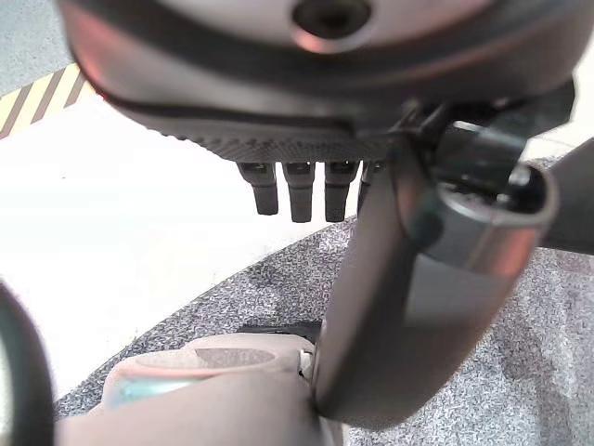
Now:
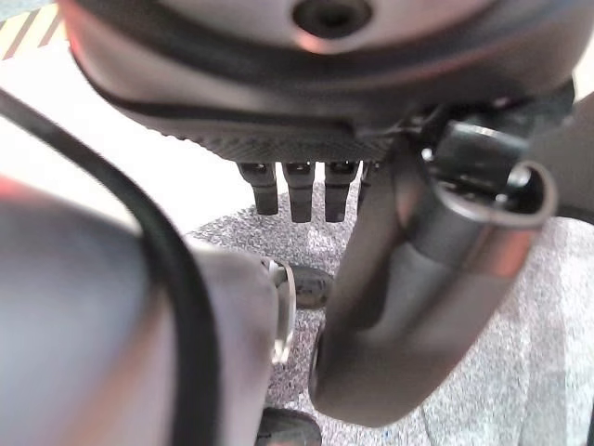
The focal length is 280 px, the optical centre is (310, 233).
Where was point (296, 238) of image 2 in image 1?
[308, 292]
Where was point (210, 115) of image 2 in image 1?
on the gripper
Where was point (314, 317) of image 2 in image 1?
hidden
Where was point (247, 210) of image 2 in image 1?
[254, 268]
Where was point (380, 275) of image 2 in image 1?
on the gripper
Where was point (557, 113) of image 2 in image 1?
on the gripper
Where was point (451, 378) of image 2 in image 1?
[494, 432]
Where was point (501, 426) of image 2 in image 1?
out of view
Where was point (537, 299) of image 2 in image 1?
[579, 332]
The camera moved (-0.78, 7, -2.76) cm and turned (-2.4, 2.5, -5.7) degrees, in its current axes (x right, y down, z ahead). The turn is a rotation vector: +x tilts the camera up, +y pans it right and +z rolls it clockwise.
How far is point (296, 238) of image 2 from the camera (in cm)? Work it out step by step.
Same point in image 1: (308, 292)
Lens distortion: small
Corrected for the turn = (308, 292) rotated by (2.4, -2.5, 5.7) degrees = (291, 279)
Disparity in y = 279 - 238 = 41 px
Pixels from centre = 279 - 233 = 46 px
Depth = (focal length * move down - pixels from centre * move ahead) / disparity = (280 * 7 - 46 * (-2.76)) / 41 = (1960 - (-126.96)) / 41 = 2086.96 / 41 = 50.9 cm
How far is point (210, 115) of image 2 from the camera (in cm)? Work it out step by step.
Same point in image 1: it moves with the camera, so can't triangulate
Depth ≈ 6.1 cm
